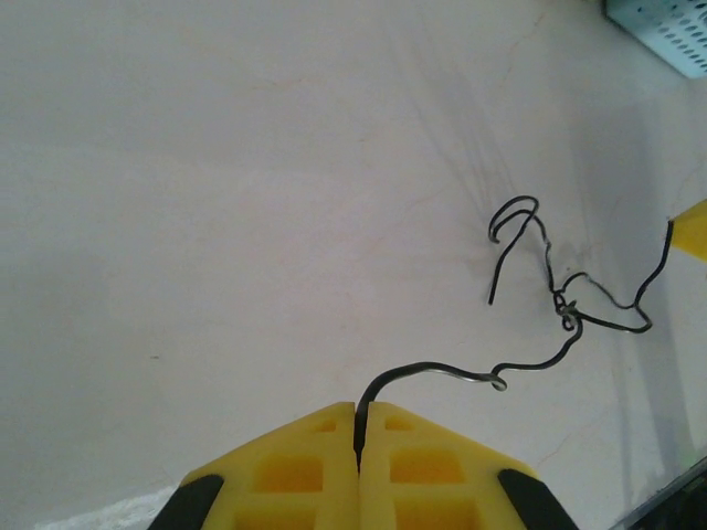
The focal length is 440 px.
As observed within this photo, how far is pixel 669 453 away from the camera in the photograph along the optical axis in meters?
0.41

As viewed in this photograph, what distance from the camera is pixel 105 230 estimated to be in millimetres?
155

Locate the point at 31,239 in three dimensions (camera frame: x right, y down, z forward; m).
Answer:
(-0.107, -0.008, 0.143)

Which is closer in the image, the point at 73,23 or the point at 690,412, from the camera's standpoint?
the point at 73,23

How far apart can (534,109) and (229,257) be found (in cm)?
24.4

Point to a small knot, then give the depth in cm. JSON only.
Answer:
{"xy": [567, 315], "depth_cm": 31.9}

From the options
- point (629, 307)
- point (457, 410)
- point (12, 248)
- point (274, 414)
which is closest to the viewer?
point (12, 248)

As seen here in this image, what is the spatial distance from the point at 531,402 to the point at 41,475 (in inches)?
10.62

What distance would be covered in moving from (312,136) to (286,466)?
0.532ft

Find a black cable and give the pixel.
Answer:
(442, 370)

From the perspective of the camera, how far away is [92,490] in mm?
149

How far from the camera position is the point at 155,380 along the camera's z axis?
0.532 feet

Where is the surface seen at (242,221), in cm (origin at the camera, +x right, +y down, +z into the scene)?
(-4.7, -1.8, 18.4)

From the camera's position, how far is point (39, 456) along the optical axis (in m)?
0.14

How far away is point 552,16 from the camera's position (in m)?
0.33

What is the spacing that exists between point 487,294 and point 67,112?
23.0 cm

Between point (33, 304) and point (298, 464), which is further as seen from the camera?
point (33, 304)

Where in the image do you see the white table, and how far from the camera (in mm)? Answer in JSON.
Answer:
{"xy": [221, 198], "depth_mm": 179}

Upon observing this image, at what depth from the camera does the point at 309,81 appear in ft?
0.67

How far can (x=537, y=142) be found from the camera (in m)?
0.31
